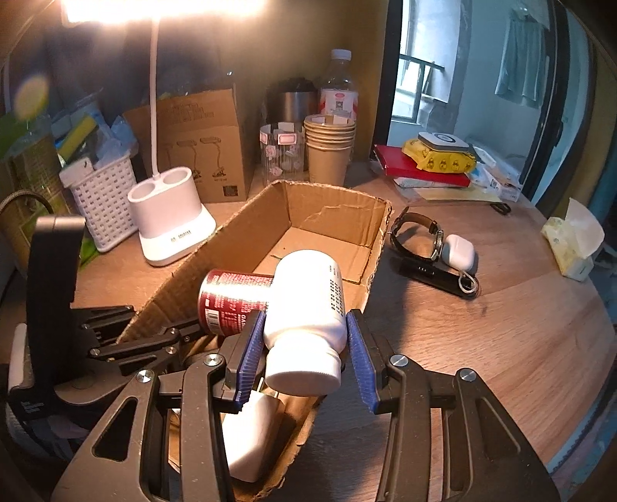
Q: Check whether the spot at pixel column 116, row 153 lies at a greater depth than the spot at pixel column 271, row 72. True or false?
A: false
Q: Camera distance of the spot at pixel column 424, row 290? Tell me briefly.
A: I'd say 9.2 inches.
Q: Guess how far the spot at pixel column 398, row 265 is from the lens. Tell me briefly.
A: Roughly 10.2 inches.
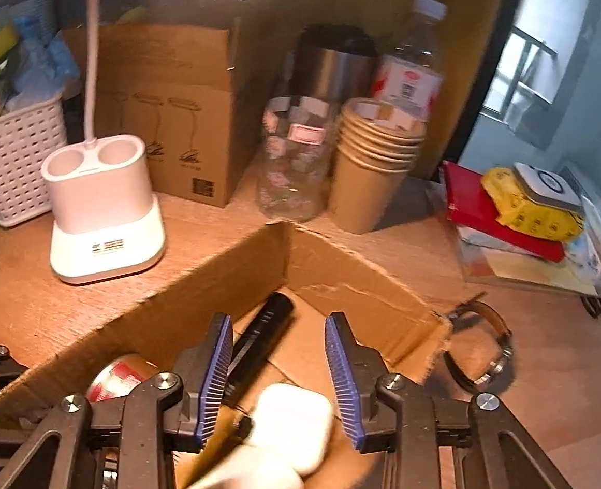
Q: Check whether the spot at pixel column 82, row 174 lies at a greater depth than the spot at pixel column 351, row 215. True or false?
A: false
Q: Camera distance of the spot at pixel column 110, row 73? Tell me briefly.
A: I'd say 8.2 inches.
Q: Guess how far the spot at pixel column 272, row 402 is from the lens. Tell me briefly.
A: Roughly 6.4 inches.
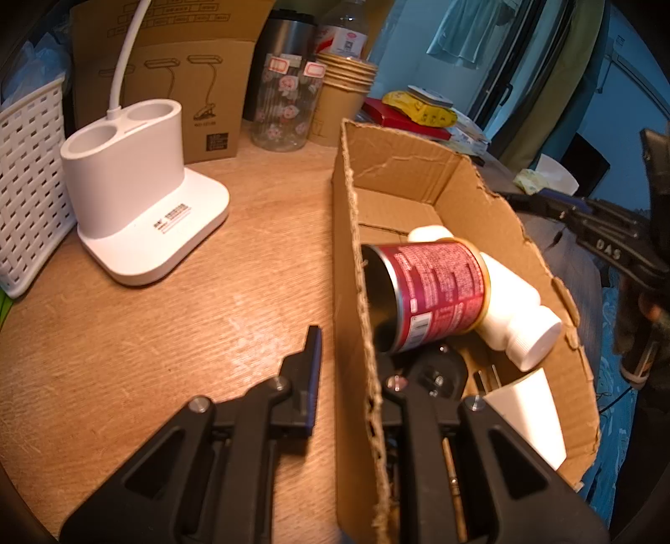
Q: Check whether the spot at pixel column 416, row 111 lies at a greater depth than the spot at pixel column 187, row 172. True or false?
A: true
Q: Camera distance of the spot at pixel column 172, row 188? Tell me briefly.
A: I'd say 6.0 inches.
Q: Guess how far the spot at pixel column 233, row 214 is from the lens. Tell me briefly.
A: Roughly 6.9 inches.
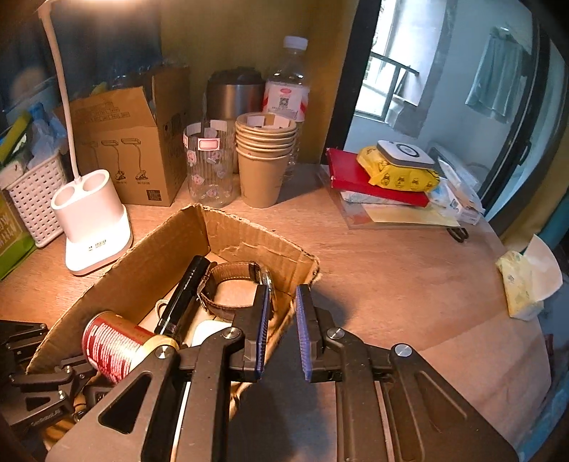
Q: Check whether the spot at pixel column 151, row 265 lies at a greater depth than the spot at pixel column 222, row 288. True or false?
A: false
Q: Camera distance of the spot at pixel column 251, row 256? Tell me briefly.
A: I'd say 8.0 inches.
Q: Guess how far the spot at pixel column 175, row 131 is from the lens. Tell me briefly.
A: Roughly 9.6 inches.
